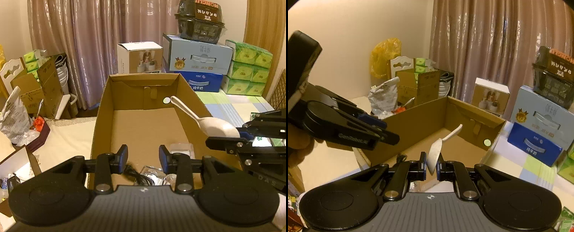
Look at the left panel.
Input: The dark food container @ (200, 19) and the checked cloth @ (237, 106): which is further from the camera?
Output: The checked cloth
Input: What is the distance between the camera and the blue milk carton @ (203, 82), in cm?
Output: Approximately 54.5 cm
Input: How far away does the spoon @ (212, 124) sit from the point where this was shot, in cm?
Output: Approximately 16.0 cm
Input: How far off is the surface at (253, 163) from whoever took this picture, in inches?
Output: Approximately 3.6 in
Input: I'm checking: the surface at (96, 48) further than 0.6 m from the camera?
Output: Yes
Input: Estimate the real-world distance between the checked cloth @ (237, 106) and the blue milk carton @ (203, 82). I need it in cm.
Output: Approximately 18.3 cm
